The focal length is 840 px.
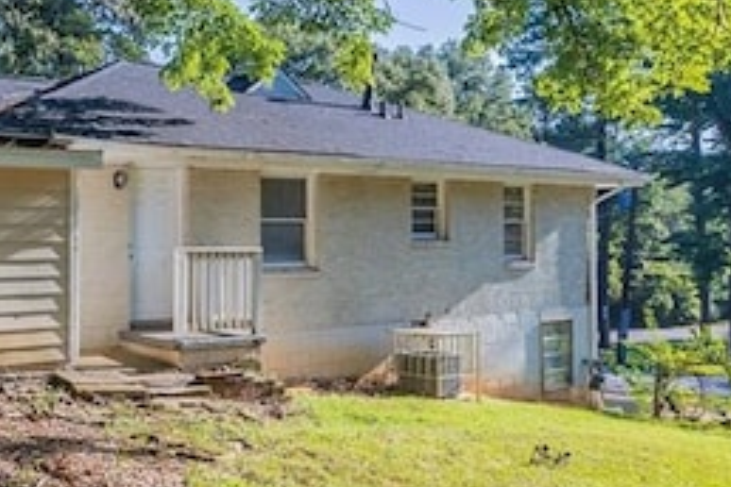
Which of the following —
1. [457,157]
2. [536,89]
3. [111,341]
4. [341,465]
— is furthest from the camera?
[457,157]

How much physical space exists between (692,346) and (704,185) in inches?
964

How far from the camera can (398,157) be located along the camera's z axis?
1307cm

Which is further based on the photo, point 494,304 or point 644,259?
point 644,259

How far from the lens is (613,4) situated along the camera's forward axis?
8631 millimetres

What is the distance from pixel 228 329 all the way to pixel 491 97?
4441cm

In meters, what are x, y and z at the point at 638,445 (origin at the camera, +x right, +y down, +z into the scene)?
(2.68, 2.11, 9.76)

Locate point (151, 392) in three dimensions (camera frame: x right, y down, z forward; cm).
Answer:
(-223, 156, 857)

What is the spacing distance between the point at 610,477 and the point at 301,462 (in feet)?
8.68

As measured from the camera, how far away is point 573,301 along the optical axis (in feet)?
57.3

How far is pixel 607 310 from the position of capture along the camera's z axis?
131ft

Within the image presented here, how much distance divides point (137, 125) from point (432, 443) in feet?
17.6

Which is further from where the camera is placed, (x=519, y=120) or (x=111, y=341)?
(x=519, y=120)

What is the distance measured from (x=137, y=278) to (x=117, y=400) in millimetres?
2942

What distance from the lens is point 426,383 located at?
12.7 meters

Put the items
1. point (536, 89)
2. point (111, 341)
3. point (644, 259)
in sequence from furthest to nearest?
1. point (644, 259)
2. point (111, 341)
3. point (536, 89)

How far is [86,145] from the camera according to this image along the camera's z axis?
362 inches

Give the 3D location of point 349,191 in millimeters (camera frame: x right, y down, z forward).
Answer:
(-323, -793, 13221)

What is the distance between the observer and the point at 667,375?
50.4ft

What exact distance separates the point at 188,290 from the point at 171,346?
88 centimetres

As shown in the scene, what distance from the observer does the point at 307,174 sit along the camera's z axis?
12.5m

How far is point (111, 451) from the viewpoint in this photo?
243 inches

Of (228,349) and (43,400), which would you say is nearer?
(43,400)
